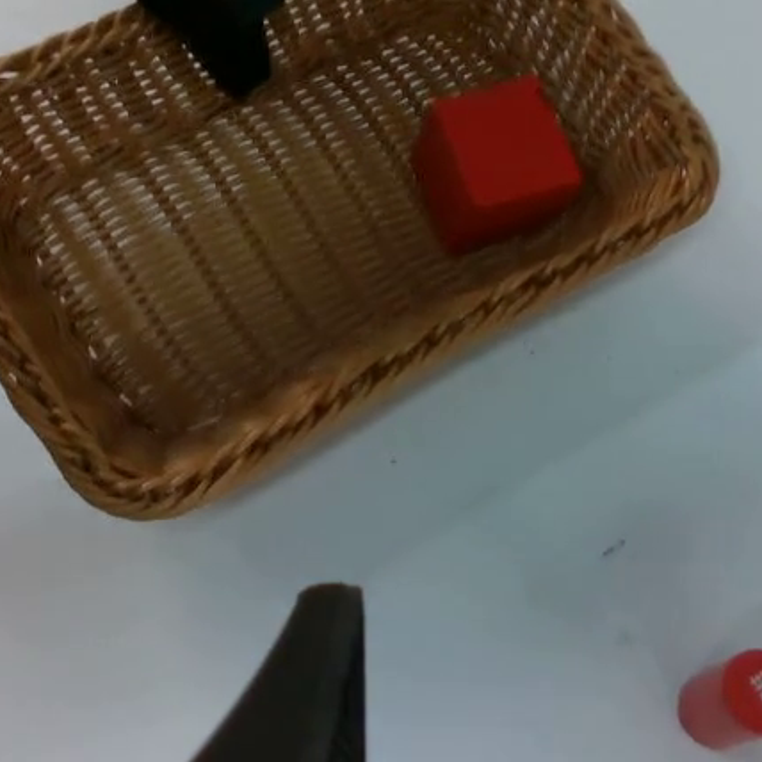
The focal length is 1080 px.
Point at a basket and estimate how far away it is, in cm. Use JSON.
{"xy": [98, 462], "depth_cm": 39.0}
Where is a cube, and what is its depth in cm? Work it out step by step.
Position in the image: (495, 162)
Endpoints: (422, 187), (567, 136)
Apparent size = sqrt((567 - 422)**2 + (187 - 136)**2) = 154 px
True size ~ 7.0 cm
Depth = focal length * true size / apparent size = 1080 * 7.0 / 154 = 49.1 cm
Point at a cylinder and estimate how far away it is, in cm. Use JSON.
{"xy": [739, 695], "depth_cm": 37.4}
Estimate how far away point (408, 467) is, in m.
0.468
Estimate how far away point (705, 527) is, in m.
0.461
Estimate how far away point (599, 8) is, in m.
0.490
